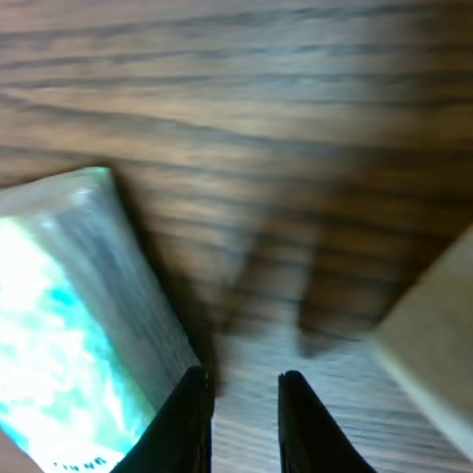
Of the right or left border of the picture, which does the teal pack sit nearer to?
Left
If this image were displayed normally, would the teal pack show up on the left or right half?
Left
